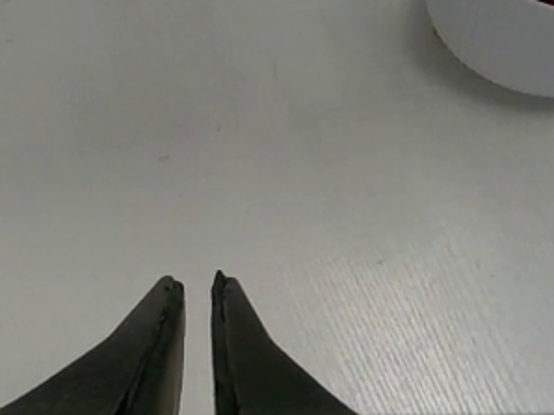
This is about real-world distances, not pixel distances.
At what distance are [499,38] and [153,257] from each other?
0.715 feet

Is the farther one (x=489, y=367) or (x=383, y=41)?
(x=383, y=41)

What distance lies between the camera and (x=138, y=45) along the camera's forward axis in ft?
1.531

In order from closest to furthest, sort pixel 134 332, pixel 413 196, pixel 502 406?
pixel 134 332 < pixel 502 406 < pixel 413 196

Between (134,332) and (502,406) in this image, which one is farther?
(502,406)

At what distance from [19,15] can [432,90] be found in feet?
0.906

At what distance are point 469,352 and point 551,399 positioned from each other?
44 mm

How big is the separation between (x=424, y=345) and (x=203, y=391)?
117mm

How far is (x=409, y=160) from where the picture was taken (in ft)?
1.387

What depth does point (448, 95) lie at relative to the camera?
0.438 m

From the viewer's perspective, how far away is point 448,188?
41.4 centimetres

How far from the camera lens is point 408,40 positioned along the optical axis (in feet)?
1.493

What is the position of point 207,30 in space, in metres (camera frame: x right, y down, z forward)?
(-0.045, -0.114, 0.468)

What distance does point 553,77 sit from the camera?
393 mm

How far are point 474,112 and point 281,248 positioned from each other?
140 millimetres

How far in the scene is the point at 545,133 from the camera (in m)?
0.425

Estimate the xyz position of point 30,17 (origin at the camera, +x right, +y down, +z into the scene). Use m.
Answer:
(-0.166, -0.128, 0.481)

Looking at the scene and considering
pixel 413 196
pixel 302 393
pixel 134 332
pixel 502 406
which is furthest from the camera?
pixel 413 196

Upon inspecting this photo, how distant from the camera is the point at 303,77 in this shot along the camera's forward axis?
44.9 cm

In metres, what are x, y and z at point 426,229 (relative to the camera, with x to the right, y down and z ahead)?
(0.081, 0.012, 0.405)

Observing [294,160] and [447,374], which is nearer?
[447,374]

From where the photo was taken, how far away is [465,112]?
0.433 meters
